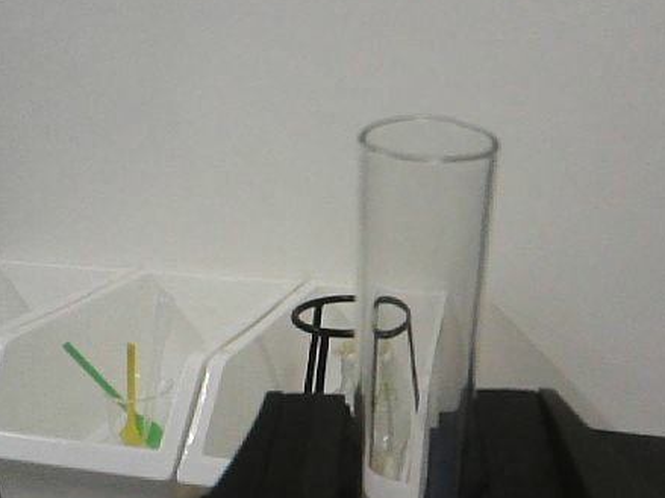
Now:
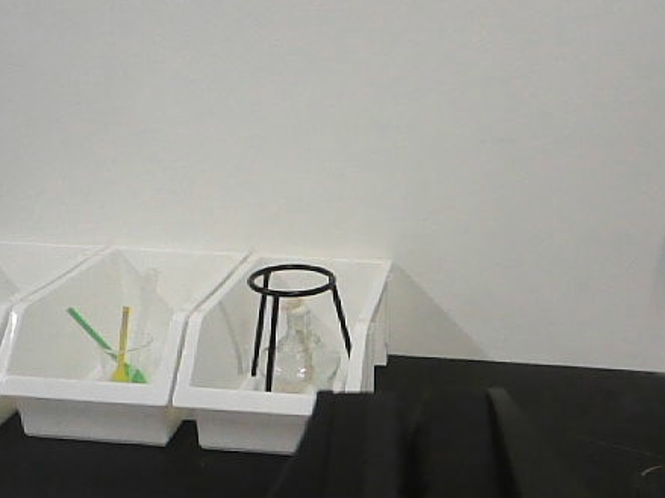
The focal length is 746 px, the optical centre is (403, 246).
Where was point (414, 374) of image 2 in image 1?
hidden
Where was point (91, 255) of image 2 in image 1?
[117, 279]
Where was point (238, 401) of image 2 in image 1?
hidden
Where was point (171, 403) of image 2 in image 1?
[176, 477]
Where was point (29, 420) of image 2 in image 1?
[6, 486]
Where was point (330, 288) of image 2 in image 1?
[406, 328]
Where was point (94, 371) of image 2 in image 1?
[100, 425]
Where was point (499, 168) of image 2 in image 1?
[628, 173]
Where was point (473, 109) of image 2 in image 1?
[594, 95]
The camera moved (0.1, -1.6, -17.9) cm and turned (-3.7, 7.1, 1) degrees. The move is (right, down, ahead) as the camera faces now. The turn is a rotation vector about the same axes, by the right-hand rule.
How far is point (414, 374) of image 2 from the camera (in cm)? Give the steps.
Same point in image 1: hidden, so can't triangulate
Depth by eye ≈ 80.2 cm
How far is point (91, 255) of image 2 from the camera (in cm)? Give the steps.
Same point in image 1: (117, 279)
Lens distortion: small
Without the rotation = (117, 279) rotated by (3.7, -7.1, -1) degrees = (6, 237)
Parallax in x = 6 − 91 = -85 px
Pixels from centre = 6 − 403 = -397 px
Depth = (focal length × move right − pixels from centre × move ahead) ÷ parallax = (746 × 0.1 − (-397) × (-17.9)) ÷ (-85) = (74.6 − 7106.3) ÷ (-85) = -7031.7 ÷ (-85) = 82.7 cm
